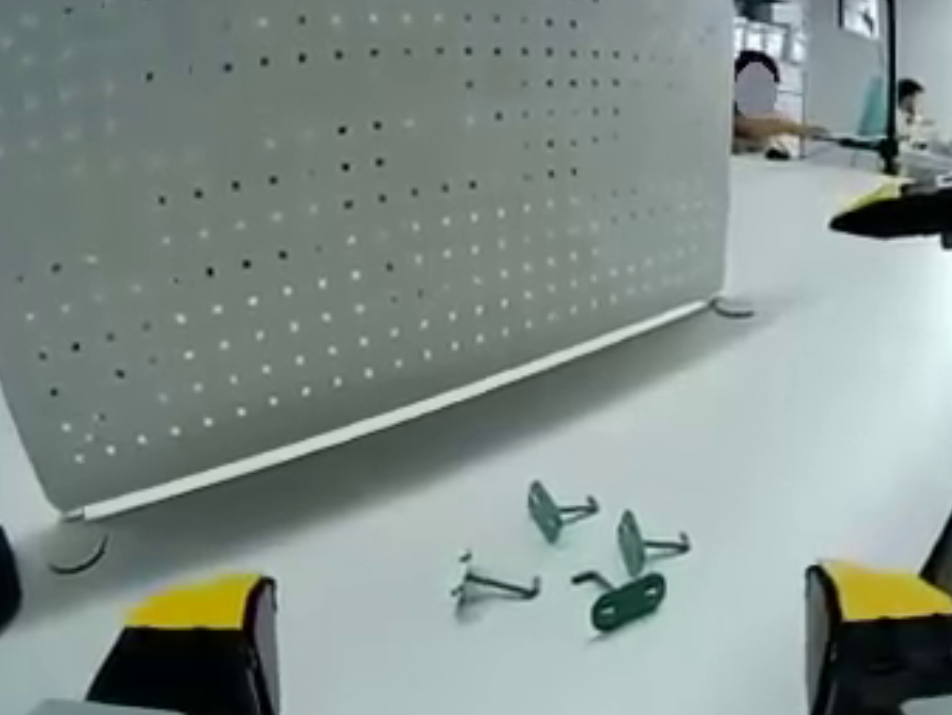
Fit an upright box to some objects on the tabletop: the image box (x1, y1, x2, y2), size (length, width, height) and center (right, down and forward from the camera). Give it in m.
green metal hook: [571, 571, 667, 633], [0.045, 0.015, 0.018], [0.073, 0.132, 0.287] m

